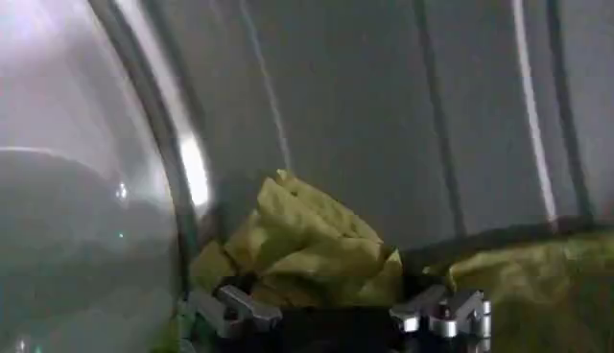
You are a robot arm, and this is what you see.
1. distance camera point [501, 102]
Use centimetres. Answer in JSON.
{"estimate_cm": 14.1}
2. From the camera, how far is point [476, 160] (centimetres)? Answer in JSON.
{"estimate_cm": 14.9}
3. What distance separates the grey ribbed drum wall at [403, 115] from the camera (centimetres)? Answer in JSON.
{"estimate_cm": 15.4}
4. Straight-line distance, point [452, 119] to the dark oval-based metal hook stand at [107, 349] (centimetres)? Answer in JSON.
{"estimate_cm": null}
